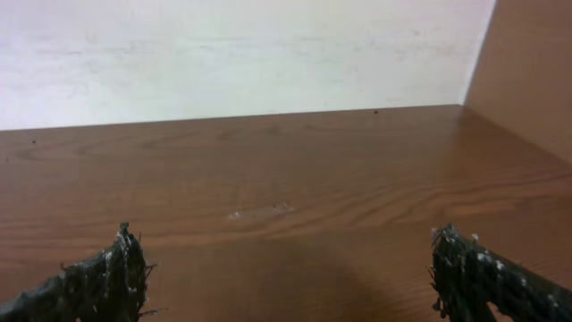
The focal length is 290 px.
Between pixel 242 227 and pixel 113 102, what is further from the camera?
pixel 113 102

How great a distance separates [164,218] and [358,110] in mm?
446

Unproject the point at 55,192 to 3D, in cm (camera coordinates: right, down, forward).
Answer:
(-31.1, 4.5, 39.3)

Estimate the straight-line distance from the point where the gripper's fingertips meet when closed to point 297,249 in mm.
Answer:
220

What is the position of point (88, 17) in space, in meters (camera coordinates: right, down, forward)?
(-0.324, -0.237, 0.478)

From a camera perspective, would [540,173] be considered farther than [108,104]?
No

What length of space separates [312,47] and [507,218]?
1.353 feet

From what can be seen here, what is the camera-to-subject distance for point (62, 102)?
1.770ft

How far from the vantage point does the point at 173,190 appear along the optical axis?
1.288 feet

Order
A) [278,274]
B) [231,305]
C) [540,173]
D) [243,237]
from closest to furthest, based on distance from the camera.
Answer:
1. [231,305]
2. [278,274]
3. [243,237]
4. [540,173]

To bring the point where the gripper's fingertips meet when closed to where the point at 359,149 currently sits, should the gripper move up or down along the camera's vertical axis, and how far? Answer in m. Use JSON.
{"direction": "up", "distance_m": 0.051}

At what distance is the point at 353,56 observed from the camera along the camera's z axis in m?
0.57

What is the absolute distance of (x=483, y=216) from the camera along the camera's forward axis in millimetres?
345

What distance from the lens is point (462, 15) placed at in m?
0.56

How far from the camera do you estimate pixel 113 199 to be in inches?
14.95

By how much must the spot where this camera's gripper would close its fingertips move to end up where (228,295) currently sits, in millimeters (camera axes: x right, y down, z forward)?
(-50, 89, 168)

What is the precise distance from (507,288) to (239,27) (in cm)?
54.2

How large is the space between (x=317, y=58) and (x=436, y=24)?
244 millimetres

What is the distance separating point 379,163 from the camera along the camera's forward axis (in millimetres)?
445

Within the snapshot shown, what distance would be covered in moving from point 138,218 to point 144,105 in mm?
296

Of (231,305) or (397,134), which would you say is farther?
(397,134)

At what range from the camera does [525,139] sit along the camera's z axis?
1.654 ft

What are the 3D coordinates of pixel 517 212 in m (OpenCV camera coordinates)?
(0.284, 0.064, 0.349)

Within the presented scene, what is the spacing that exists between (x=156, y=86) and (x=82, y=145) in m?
0.17

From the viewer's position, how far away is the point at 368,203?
14.39 inches

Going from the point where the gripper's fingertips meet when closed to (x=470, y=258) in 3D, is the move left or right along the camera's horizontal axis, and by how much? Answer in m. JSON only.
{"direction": "right", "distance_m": 0.049}

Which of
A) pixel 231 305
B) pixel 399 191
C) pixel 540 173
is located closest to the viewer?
pixel 231 305
